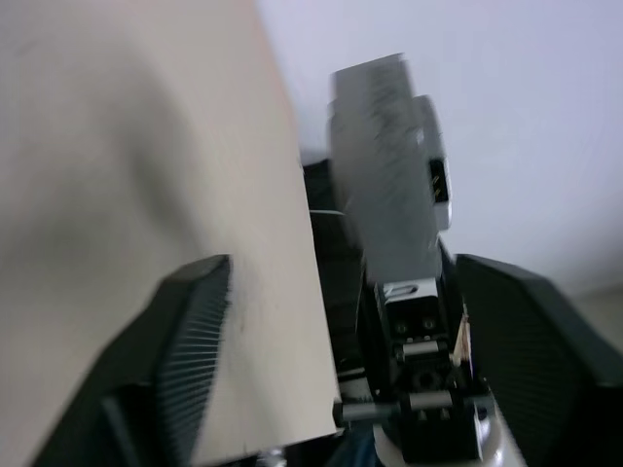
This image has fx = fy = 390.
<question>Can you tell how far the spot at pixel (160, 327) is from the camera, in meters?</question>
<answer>Its depth is about 0.067 m.</answer>
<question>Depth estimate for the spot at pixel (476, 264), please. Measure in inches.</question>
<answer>Maybe 3.8 in.</answer>
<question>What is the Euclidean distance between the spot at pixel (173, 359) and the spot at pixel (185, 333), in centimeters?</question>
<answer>They're about 0.5 cm apart.</answer>
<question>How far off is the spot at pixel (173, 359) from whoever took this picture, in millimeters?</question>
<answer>Approximately 65 mm.</answer>
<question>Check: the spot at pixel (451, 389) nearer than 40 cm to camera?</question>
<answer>yes</answer>
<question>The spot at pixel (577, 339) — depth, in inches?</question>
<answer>2.5 in or so.</answer>
